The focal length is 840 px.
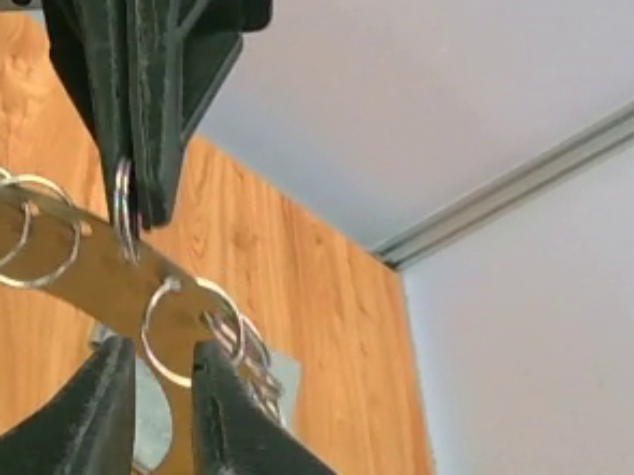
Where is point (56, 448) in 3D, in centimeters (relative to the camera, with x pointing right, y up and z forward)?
(-2.9, -2.3, 9.0)

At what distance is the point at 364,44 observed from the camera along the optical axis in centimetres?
85.3

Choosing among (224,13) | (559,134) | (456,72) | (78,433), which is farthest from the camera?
(559,134)

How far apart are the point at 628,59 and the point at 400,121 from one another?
23.4 cm

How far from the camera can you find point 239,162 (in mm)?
878

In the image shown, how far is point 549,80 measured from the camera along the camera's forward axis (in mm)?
912

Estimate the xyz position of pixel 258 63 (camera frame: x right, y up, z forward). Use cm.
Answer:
(-6.1, 17.8, 85.8)

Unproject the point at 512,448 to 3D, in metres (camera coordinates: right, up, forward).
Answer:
(0.194, -0.212, 0.872)

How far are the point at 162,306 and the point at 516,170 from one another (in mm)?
877

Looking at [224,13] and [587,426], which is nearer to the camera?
[224,13]

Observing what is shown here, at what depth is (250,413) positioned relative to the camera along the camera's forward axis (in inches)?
4.15

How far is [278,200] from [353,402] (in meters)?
0.229

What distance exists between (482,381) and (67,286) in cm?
81.2

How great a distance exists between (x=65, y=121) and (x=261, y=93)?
0.258m

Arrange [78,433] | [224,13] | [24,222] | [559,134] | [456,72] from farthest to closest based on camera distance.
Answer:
[559,134], [456,72], [224,13], [24,222], [78,433]

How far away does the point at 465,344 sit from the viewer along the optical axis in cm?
97.3

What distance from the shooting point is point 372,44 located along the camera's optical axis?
2.803 feet

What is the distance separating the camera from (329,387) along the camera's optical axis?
2.646 feet

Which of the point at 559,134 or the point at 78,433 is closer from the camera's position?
the point at 78,433

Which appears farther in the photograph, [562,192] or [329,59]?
[562,192]

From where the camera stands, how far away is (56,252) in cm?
16.6

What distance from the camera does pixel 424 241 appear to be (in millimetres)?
1067

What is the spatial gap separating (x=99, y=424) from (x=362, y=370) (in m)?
0.780
